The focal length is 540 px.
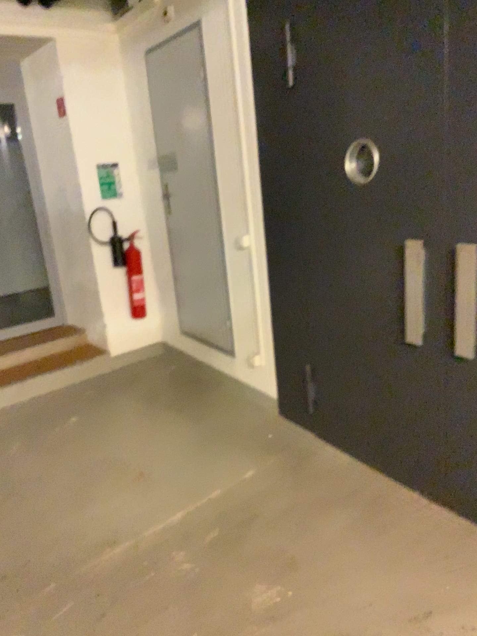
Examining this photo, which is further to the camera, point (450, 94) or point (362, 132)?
point (362, 132)

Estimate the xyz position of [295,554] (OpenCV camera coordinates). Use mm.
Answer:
(243, 1014, 2236)

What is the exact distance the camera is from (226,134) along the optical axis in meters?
3.26

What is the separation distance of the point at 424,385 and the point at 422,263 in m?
0.55

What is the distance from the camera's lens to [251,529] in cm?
242

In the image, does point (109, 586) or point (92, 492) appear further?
point (92, 492)

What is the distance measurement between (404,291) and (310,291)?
0.67 m

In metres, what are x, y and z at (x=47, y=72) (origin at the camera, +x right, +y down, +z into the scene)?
(-1.49, -1.87, 4.20)

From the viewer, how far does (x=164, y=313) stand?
4488mm

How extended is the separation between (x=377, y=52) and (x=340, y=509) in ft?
6.60

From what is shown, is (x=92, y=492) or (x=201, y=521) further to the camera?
(x=92, y=492)

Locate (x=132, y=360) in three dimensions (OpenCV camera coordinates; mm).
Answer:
(-900, 419, 4562)

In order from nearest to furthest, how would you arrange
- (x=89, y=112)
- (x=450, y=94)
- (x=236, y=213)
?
(x=450, y=94)
(x=236, y=213)
(x=89, y=112)

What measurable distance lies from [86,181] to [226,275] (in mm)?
1541

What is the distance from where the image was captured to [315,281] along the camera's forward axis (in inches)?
112

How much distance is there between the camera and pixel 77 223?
454 centimetres

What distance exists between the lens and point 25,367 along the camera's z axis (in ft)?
14.3

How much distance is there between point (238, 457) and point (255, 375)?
0.74 m

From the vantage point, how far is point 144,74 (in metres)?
4.04

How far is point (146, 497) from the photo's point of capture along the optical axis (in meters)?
2.74

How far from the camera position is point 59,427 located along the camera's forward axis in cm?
360

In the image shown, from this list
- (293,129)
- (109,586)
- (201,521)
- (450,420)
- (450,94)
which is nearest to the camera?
(450,94)

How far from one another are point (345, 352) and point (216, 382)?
1459mm
